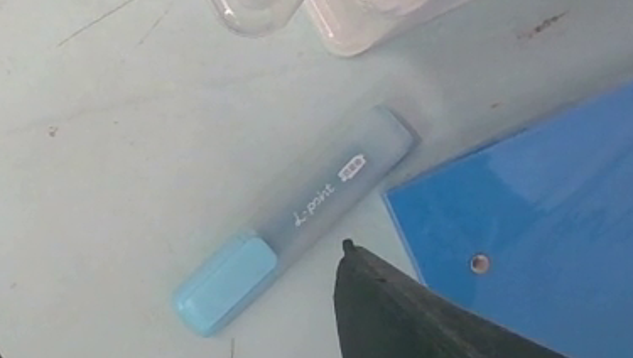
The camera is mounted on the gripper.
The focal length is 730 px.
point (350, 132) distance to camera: 30.9 cm
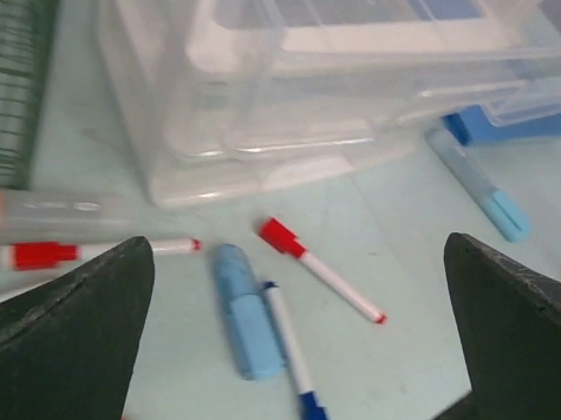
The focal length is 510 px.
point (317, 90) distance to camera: 26.4 cm
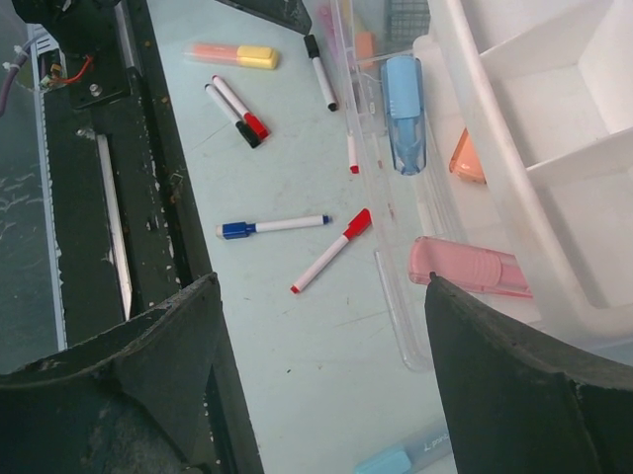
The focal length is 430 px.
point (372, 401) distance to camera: 35.8 cm
